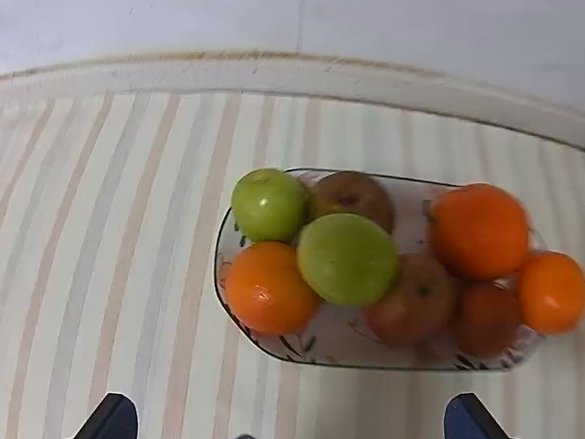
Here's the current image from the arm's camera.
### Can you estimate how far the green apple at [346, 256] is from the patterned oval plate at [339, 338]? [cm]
About 8.3 cm

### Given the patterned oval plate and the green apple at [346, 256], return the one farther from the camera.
The patterned oval plate

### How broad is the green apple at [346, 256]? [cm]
About 6.0 cm

